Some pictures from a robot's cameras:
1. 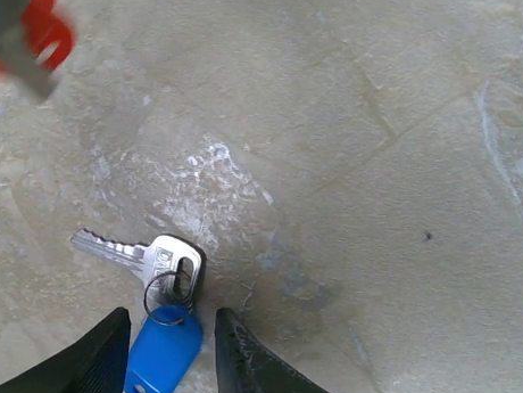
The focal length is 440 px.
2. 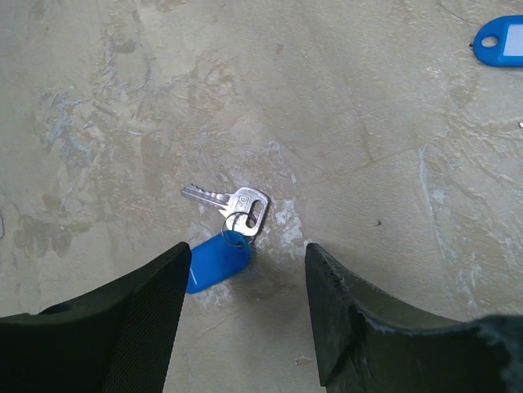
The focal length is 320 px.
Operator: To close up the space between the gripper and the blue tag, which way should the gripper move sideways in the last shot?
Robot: Right.
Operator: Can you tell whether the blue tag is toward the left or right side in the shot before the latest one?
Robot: Left.
